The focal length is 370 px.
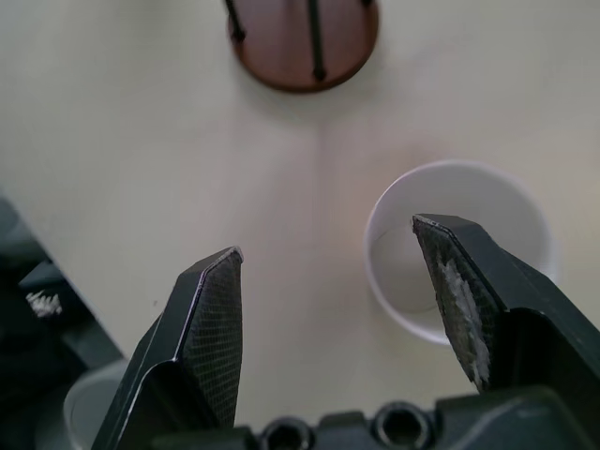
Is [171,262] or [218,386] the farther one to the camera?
[171,262]

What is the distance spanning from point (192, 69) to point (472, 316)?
23.6cm

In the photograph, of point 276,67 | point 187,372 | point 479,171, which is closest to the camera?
point 187,372

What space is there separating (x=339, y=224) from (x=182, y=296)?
15.9 cm

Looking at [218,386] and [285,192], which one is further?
[285,192]

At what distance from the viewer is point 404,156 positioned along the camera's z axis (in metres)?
0.231

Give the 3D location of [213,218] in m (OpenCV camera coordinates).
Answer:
(-0.050, -0.003, 0.227)

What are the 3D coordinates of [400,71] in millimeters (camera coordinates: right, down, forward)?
(70, -101, 243)

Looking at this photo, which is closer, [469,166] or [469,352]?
[469,352]

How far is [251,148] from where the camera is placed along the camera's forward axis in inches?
9.25

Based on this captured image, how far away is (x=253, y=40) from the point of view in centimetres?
24.5

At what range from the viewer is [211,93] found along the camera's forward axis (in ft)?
0.793

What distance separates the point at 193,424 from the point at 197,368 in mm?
11

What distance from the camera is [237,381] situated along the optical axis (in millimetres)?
83

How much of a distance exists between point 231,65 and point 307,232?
0.124 meters

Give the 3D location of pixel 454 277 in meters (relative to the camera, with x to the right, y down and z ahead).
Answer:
(0.033, 0.011, 0.076)

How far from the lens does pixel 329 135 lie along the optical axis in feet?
0.773

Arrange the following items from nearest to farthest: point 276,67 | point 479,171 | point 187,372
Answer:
point 187,372 < point 479,171 < point 276,67

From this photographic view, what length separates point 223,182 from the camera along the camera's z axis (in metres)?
0.231

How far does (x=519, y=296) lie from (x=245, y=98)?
0.214 m

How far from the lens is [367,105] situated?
239 mm

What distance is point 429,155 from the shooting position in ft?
0.758
